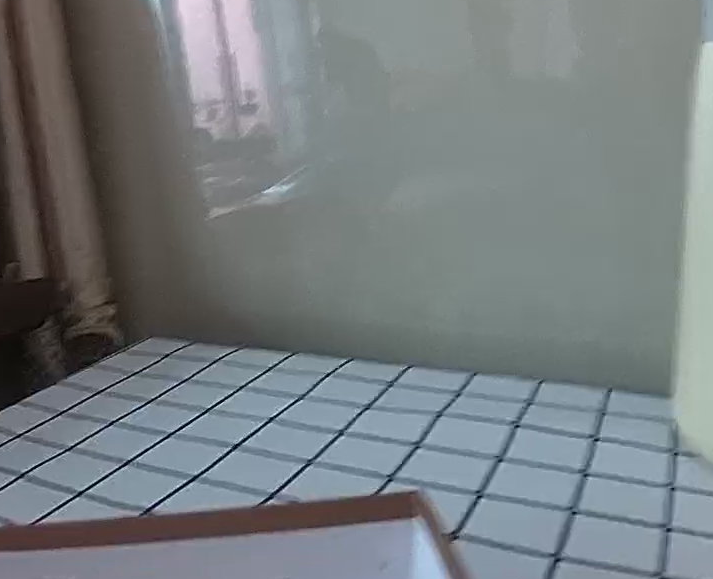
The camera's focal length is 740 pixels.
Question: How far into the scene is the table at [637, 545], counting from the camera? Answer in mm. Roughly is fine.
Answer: 300 millimeters

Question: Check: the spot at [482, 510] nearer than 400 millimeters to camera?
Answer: yes

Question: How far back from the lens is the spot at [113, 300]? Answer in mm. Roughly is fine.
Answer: 665 millimeters

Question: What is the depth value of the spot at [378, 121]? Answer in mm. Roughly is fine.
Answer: 538 millimeters

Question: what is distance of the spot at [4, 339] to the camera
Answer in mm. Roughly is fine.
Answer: 569 millimeters

